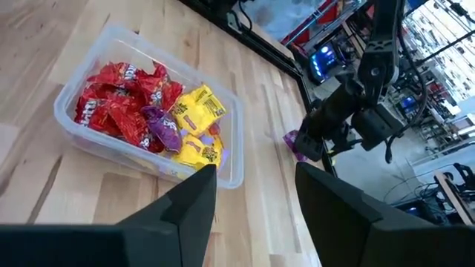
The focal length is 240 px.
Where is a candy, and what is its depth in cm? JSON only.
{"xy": [198, 110], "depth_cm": 35.4}
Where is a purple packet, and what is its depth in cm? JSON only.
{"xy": [160, 119], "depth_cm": 28.5}
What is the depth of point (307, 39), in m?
2.756
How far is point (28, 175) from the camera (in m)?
0.238
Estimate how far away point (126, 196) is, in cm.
28.8
